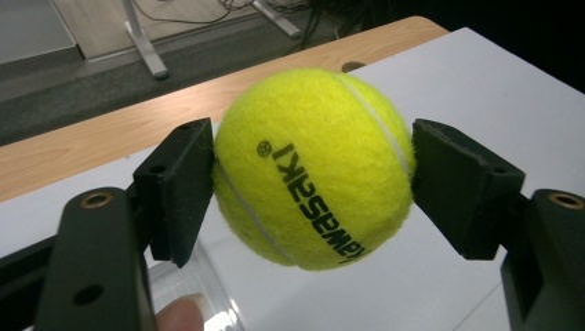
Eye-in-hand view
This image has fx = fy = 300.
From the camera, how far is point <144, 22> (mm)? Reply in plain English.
The estimated depth of point <144, 22> from the camera is 1775 millimetres.
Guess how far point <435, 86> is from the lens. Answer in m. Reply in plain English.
Point <435, 86> has a depth from the camera of 0.434 metres.
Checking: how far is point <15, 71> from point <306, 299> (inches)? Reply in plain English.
Going straight from point <15, 71> to point <306, 299> covers 72.9 inches.
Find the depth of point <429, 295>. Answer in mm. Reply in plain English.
The distance from the camera to point <429, 295> is 249 millimetres.
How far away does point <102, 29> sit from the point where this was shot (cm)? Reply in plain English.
Along the camera's viewing axis, point <102, 29> is 167.4 centimetres out.
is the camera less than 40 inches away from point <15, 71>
nope
